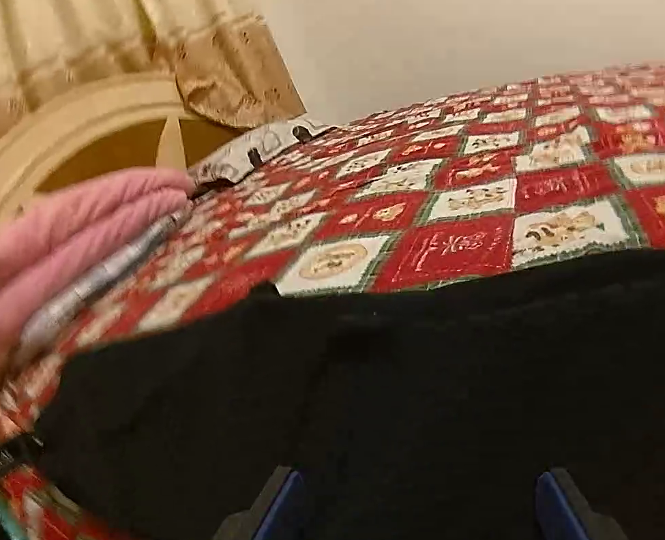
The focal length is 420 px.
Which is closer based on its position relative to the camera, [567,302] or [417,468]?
[417,468]

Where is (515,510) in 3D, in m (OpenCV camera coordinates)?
(0.052, 0.069, 0.099)

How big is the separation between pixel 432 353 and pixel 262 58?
1.983m

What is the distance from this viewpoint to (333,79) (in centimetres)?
230.9

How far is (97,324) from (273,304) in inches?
15.82

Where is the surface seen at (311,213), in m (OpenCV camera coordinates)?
(-0.025, -0.064, 0.478)

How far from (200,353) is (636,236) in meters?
0.276

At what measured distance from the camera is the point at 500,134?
22.05 inches

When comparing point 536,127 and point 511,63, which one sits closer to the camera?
point 536,127

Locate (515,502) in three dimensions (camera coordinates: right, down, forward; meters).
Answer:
(0.053, 0.067, 0.101)

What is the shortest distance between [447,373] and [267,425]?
0.086m

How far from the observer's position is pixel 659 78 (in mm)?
750

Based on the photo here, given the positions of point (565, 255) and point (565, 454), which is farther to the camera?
point (565, 255)

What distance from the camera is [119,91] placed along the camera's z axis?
1197 mm

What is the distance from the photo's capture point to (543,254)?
0.735 feet

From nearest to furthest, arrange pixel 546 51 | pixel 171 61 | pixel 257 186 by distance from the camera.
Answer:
pixel 257 186
pixel 171 61
pixel 546 51

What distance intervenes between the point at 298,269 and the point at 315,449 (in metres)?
0.189

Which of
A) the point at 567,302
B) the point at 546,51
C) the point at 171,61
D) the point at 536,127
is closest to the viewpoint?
the point at 567,302

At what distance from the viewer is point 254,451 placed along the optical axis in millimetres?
172

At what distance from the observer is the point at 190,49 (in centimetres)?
152.3

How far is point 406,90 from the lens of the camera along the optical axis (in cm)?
219.8

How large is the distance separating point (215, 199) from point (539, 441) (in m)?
1.006

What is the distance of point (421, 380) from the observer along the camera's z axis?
0.159 m
